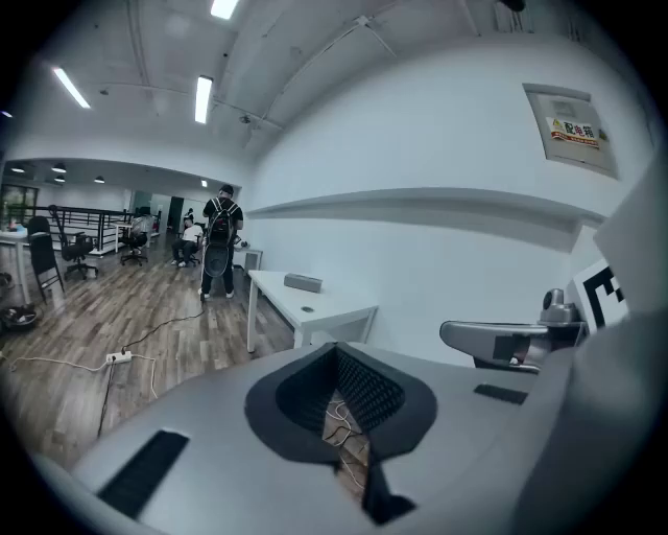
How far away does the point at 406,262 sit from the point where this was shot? 91.9 cm
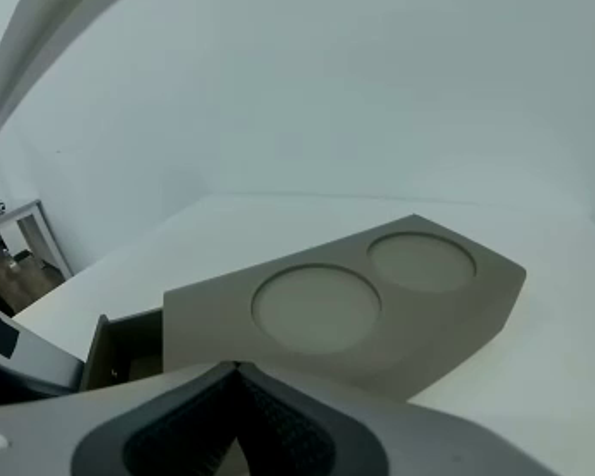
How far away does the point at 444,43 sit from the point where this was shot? 32.4 cm
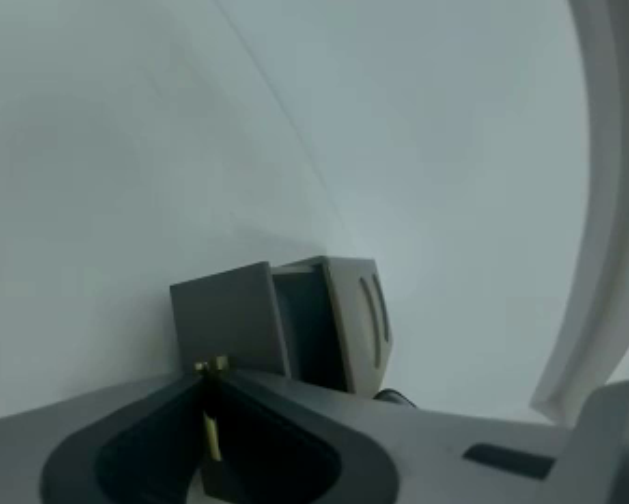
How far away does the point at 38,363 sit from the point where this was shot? 6.5 cm
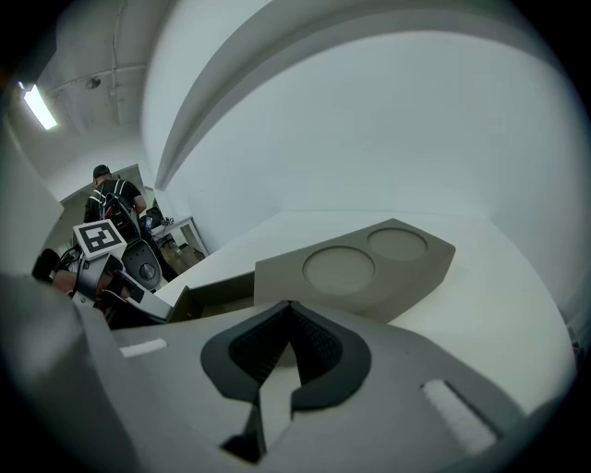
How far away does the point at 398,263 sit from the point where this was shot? 12.8 cm
